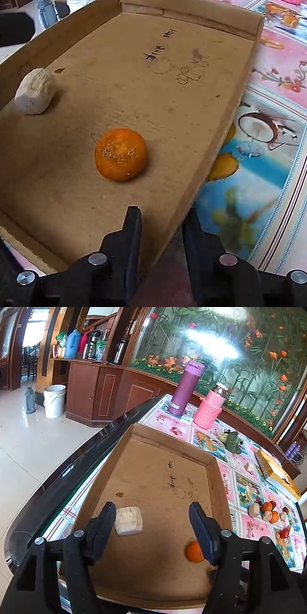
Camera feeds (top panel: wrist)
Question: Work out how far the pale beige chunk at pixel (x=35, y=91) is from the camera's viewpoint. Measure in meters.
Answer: The pale beige chunk at pixel (x=35, y=91) has a depth from the camera of 0.168 meters.

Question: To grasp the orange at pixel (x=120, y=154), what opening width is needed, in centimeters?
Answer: The estimated width of the orange at pixel (x=120, y=154) is 3.2 centimeters.

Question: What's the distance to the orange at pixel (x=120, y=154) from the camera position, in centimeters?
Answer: From the viewpoint of this photo, the orange at pixel (x=120, y=154) is 13.5 centimeters away.

